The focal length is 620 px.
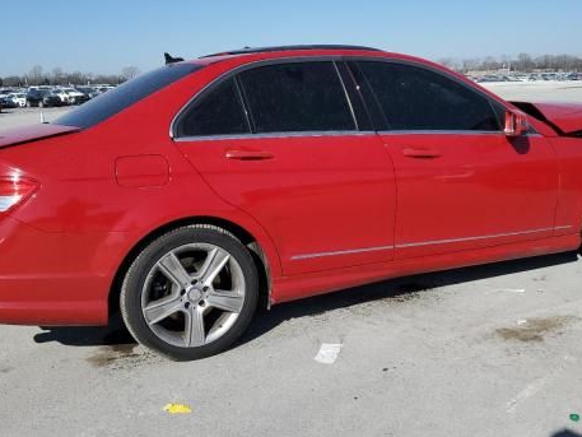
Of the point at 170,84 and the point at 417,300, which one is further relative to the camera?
the point at 417,300

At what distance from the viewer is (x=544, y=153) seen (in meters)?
4.25

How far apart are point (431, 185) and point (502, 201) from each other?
2.01ft

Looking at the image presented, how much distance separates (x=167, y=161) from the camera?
128 inches

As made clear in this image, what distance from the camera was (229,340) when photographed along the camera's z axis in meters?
3.52

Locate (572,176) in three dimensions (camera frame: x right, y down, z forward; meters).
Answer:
(2.01, -0.30, 4.38)

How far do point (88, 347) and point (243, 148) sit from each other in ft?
4.91

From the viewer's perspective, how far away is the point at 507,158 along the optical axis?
410cm

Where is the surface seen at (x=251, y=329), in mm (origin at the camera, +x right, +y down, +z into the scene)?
(-244, 686, 3881)

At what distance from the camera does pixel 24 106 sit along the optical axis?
53455mm

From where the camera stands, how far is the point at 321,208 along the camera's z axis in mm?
3545

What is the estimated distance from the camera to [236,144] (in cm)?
340

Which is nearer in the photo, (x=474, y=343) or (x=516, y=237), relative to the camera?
(x=474, y=343)

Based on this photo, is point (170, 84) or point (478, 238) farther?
point (478, 238)

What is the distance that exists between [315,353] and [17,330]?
6.27 ft

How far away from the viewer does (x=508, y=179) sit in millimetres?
4086

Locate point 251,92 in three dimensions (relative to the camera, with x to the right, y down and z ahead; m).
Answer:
(-0.23, -0.73, 3.55)

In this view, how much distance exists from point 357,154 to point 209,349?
1392mm

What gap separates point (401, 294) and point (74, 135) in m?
2.41

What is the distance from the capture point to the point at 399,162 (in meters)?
3.72

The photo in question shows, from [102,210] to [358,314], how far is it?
1.78 metres
